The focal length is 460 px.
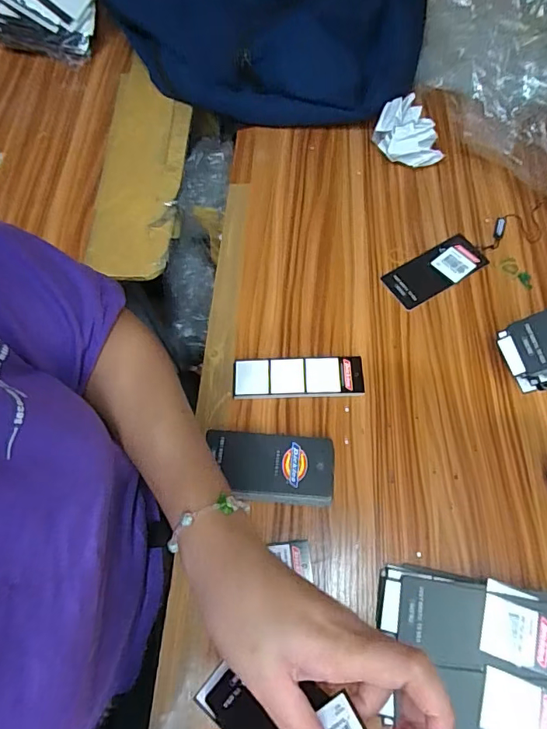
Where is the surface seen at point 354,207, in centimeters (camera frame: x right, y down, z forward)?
(9.4, -18.2, 53.2)

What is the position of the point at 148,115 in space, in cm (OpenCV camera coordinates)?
(-16.6, -33.2, 61.4)

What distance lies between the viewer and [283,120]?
1.933 ft

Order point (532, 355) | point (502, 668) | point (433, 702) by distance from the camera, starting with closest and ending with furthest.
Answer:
point (433, 702) → point (502, 668) → point (532, 355)

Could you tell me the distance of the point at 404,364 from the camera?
44.4 cm

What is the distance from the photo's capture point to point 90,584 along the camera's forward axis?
0.867ft

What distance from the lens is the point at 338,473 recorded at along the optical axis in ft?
1.316

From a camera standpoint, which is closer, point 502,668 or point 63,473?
point 63,473

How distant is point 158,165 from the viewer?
571 millimetres

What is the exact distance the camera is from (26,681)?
0.722 feet

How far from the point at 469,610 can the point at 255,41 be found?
2.055 ft

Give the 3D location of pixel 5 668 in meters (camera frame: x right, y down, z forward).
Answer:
(-0.124, 0.141, 0.213)

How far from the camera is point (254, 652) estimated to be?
0.746ft

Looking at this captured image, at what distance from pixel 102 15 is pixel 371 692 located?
2.685 ft

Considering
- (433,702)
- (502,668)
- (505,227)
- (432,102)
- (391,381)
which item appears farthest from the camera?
(432,102)

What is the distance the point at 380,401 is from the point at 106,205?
0.389 meters

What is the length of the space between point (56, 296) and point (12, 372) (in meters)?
0.061

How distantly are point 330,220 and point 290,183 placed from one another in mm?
70

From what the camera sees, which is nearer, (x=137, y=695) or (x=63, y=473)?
(x=63, y=473)

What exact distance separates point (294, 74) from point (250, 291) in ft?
0.895

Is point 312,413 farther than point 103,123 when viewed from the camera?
No

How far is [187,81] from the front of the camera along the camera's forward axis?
1.948 feet

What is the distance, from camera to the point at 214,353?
0.455 metres
